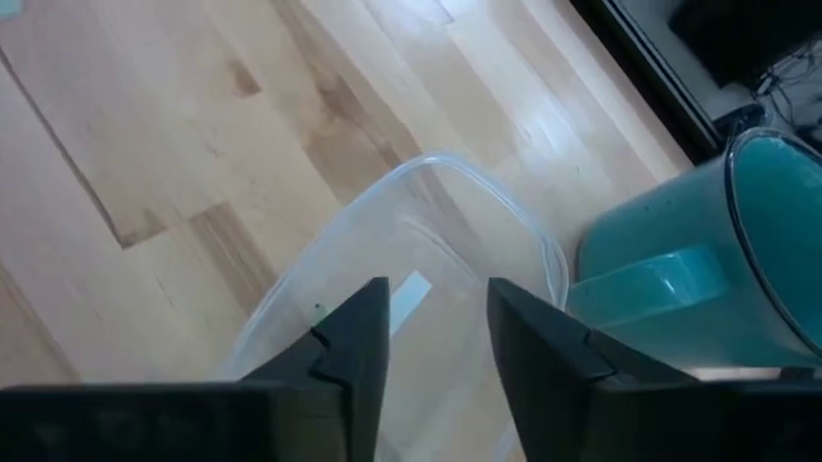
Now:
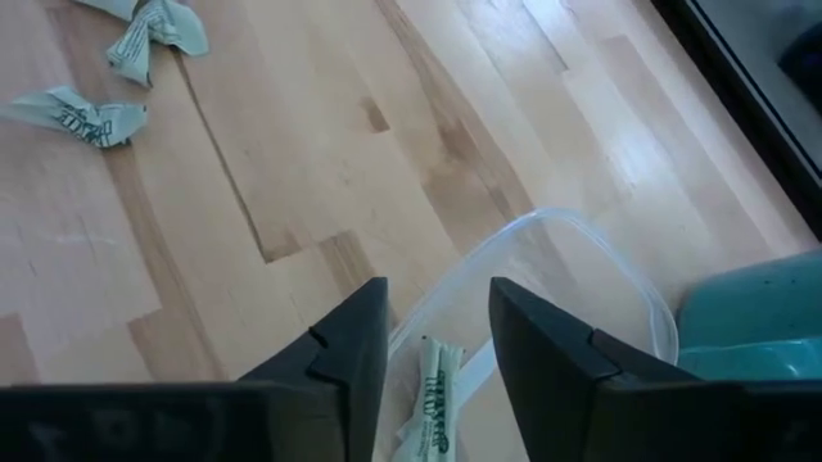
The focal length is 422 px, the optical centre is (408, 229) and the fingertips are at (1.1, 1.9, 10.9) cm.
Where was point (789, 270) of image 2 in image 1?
[667, 193]
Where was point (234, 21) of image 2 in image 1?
out of view
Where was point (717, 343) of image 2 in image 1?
[609, 272]
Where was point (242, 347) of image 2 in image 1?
[101, 345]
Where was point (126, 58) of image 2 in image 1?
out of view
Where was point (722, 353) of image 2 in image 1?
[608, 279]
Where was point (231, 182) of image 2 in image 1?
[70, 162]
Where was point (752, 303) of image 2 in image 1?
[636, 229]
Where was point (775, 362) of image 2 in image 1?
[653, 279]
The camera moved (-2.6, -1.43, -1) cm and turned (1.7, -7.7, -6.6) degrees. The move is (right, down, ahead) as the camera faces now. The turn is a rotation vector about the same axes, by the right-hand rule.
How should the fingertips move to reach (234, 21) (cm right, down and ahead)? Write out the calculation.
In image 1: out of view, so can't triangulate
Depth by eye ≈ 22.2 cm
Right of the camera ≈ -9.3 cm
Down from the camera ≈ -11.1 cm
From the fingertips = (right, down, depth) - fingertips = (-9.3, -11.1, 22.2) - (1.1, 1.9, 10.9) = (-10.4, -13.0, 11.3) cm
Between the fingers? no
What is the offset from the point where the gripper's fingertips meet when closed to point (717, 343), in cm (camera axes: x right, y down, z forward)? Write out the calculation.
In image 1: (609, 272)
Lens distortion: small
Corrected for the turn = (609, 272) rotated by (-1.7, 7.7, 6.6) degrees = (677, 317)
Disparity in x = 677 - 717 = -40 px
Pixels from centre = 677 - 408 = 269 px
Depth = (focal length · move right - pixels from centre · move ahead) / disparity = (422 · (-2.6) - 269 · (-1)) / (-40) = (-1097.2 - (-269)) / (-40) = -828.2 / (-40) = 20.7 cm
Right of the camera ≈ 15.4 cm
Down from the camera ≈ 5.7 cm
From the fingertips = (right, down, depth) - fingertips = (15.4, 5.7, 20.7) - (1.1, 1.9, 10.9) = (14.3, 3.8, 9.8) cm
Between the fingers? no
